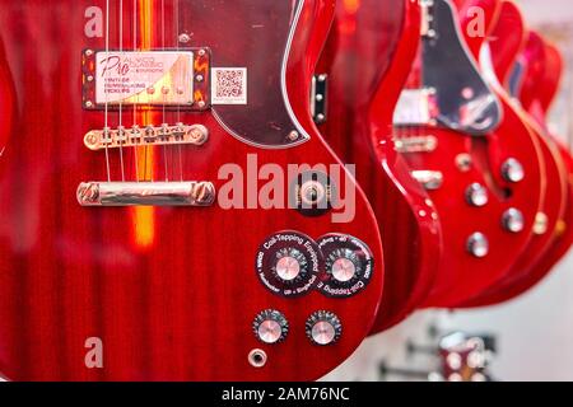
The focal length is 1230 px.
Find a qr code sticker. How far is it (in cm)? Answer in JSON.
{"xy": [229, 85], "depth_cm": 89.3}
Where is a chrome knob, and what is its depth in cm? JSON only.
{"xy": [270, 327], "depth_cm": 88.1}
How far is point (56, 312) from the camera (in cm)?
90.1
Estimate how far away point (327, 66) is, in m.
1.012
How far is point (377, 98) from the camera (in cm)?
100.1
